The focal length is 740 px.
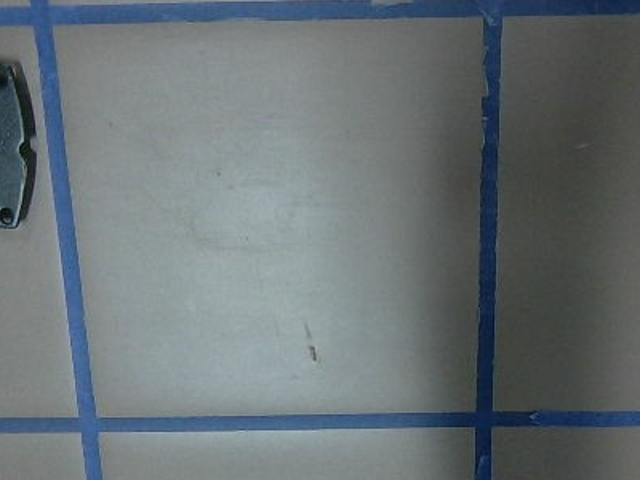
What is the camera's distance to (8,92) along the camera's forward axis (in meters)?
0.415

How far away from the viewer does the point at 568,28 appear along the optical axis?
391 millimetres

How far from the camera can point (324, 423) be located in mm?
453

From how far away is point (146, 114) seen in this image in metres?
0.420

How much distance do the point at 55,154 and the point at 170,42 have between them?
91mm

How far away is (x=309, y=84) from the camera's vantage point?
40.9 centimetres

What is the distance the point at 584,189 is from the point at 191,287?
0.233 metres

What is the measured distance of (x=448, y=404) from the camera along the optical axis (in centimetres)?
44.4

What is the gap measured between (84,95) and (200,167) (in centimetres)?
7.3

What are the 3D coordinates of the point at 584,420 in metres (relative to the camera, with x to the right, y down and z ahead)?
(0.161, 0.110, 0.440)

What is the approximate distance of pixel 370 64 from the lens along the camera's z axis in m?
0.404

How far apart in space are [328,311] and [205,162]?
4.35 inches

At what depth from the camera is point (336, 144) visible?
0.415m

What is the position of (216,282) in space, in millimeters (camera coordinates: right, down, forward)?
(-60, 25, 439)

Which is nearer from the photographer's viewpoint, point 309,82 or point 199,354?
point 309,82

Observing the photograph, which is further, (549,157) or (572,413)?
(572,413)

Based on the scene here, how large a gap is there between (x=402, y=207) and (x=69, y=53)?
19.9cm

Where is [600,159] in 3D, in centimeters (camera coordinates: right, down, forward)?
(15.7, -4.5, 40.5)

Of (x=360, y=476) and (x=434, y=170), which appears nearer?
(x=434, y=170)

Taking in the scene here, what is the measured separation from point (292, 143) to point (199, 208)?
65 millimetres

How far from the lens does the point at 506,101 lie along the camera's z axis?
402 mm
